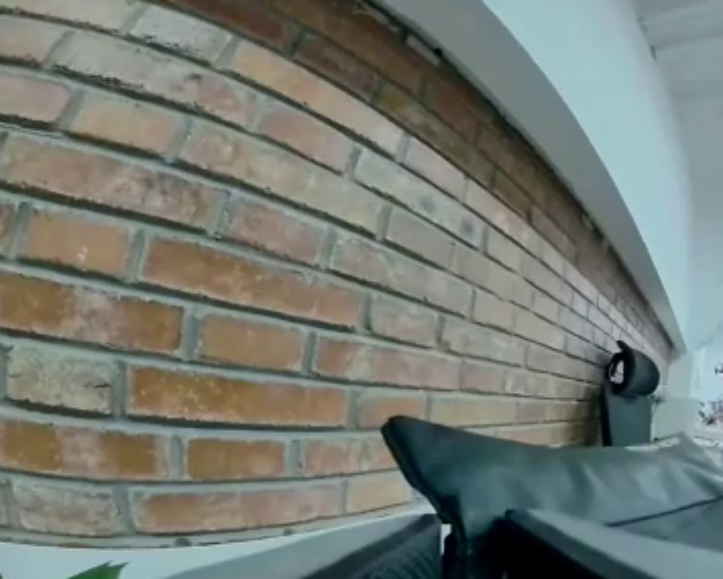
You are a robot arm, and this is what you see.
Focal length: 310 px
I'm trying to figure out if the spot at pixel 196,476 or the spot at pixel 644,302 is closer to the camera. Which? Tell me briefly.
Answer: The spot at pixel 196,476 is nearer.
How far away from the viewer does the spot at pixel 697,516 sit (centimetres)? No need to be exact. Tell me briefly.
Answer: The depth is 7 cm.
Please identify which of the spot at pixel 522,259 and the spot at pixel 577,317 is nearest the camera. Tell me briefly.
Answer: That would be the spot at pixel 522,259.
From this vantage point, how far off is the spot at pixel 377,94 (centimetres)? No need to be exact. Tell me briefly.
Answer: Roughly 41 cm from the viewpoint.
